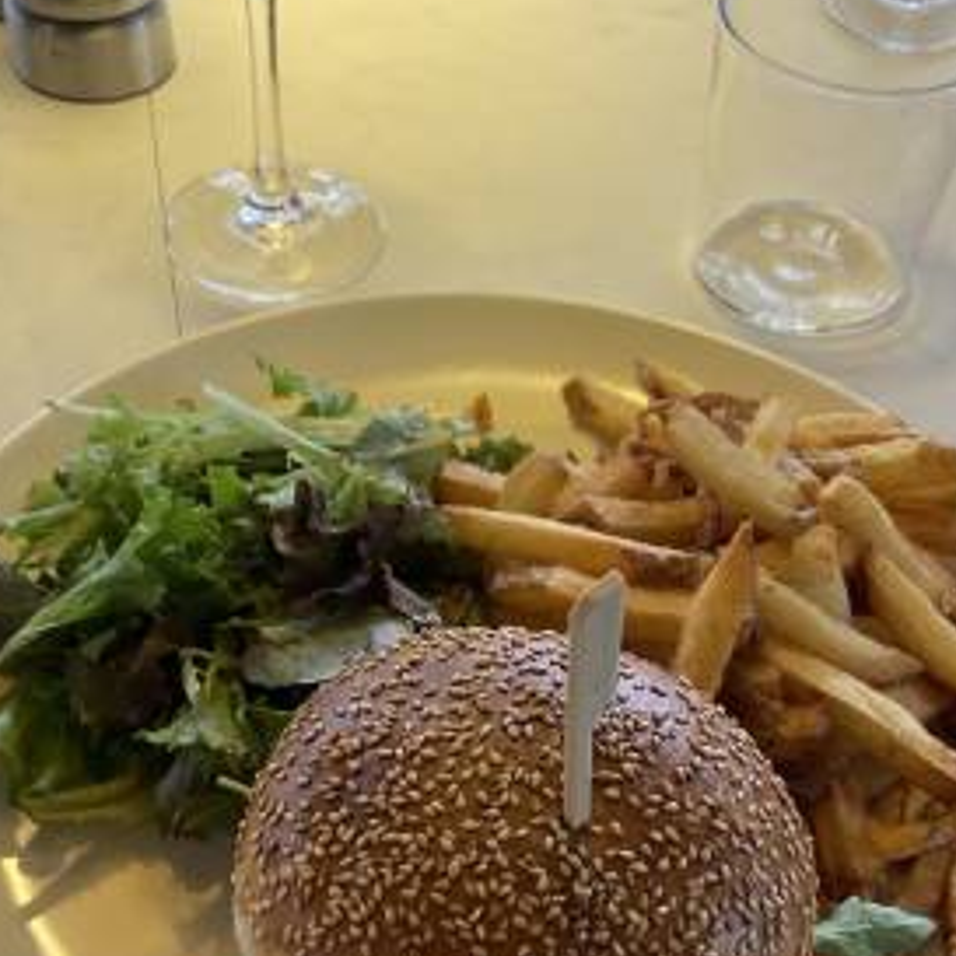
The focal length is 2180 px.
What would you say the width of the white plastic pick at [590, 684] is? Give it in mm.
8 mm.
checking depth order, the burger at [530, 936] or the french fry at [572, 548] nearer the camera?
The burger.
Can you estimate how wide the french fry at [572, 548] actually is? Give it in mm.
9 mm.
